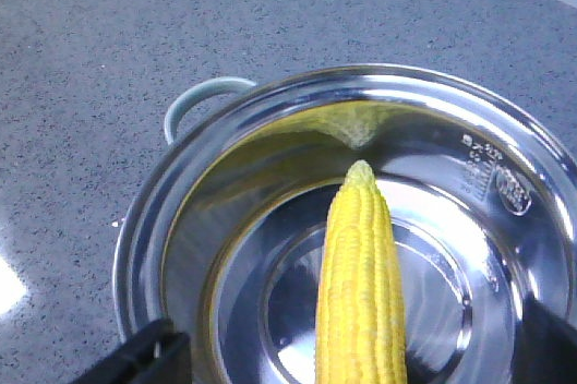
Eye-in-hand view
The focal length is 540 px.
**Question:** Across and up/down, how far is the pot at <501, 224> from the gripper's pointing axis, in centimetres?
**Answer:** right by 9.4 cm; down by 5.3 cm

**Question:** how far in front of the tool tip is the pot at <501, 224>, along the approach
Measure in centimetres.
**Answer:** 20.4 cm

